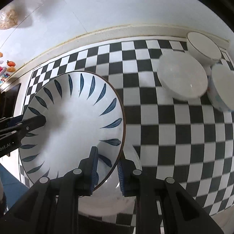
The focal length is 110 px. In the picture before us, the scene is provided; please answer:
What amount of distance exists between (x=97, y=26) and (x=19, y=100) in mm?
499

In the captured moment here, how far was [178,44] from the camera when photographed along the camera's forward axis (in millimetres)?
270

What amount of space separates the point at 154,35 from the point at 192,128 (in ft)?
1.02

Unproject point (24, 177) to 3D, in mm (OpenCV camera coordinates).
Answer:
(-408, 273, 312)

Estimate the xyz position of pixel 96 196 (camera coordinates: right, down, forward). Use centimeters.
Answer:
(-4.9, 21.0, 24.0)

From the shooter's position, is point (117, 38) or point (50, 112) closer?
point (50, 112)

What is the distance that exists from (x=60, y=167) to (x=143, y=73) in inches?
11.20

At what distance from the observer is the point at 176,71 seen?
0.24m

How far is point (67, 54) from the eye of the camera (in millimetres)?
362

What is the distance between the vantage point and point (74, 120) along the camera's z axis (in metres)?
0.17

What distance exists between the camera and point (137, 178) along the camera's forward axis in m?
0.07

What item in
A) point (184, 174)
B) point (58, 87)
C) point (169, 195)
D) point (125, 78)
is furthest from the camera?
point (125, 78)

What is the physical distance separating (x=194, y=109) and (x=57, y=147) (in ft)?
1.02

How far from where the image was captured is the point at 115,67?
297mm

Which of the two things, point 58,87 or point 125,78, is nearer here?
point 58,87

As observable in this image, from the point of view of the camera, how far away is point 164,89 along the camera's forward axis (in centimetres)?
25.7

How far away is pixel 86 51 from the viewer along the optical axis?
0.34 meters
